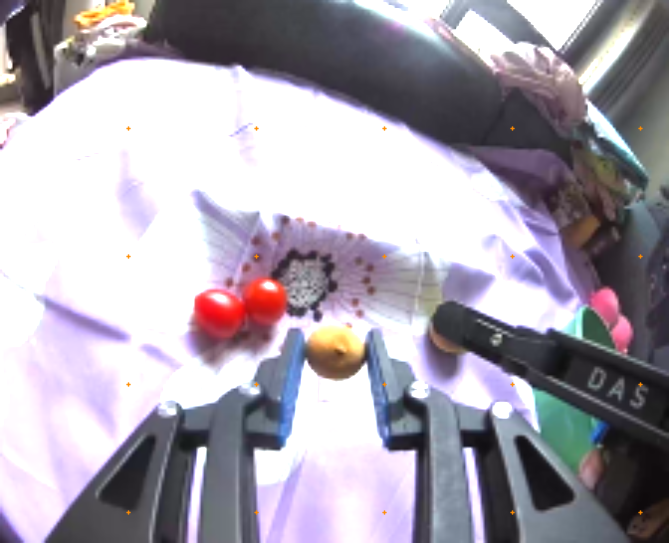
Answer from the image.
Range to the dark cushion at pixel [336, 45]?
0.358 m

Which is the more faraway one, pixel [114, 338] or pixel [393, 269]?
Pixel [393, 269]

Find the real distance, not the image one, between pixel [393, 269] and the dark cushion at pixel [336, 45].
0.417 m

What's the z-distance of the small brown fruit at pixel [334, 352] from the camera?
0.109 m

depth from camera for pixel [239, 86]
0.286 m

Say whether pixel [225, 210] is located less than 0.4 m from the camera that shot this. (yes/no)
Yes

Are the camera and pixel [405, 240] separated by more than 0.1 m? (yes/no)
Yes

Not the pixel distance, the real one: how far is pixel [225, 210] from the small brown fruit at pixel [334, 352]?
0.116 m

